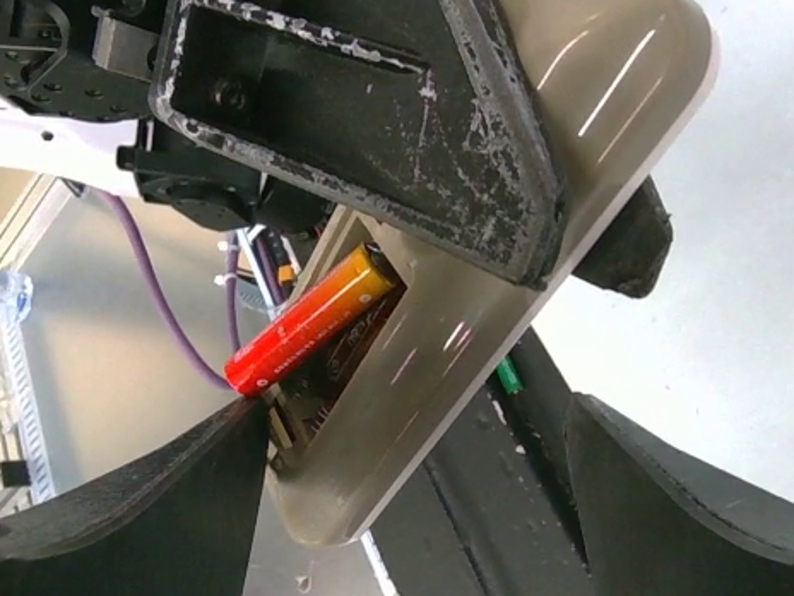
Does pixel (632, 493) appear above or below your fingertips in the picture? below
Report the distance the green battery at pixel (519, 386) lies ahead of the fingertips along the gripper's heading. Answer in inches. ~5.4 in
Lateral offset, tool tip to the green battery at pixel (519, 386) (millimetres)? 57 mm to the right
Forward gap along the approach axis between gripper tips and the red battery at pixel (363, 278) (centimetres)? ~0.6 cm
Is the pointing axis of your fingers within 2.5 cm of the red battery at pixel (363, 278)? no
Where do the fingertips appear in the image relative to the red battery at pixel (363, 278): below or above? below
